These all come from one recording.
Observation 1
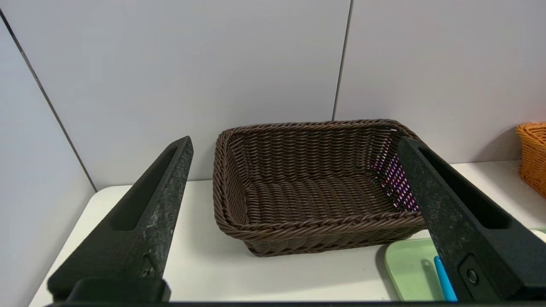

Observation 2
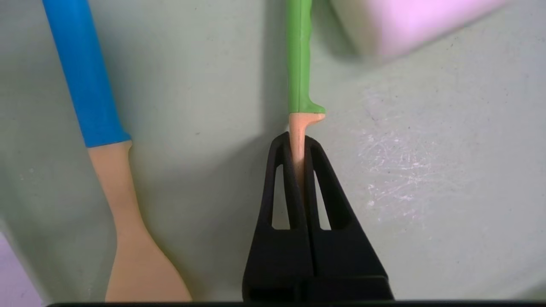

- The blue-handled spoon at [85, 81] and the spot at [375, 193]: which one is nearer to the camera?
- the blue-handled spoon at [85, 81]
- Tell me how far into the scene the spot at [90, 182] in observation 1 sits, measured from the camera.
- 479 millimeters
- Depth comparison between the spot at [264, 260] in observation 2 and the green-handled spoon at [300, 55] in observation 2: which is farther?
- the green-handled spoon at [300, 55] in observation 2
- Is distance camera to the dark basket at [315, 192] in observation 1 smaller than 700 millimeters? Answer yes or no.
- yes
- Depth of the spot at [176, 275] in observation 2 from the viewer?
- 123 millimeters
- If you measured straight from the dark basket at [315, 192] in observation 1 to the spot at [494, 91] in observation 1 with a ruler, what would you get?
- 334 millimeters
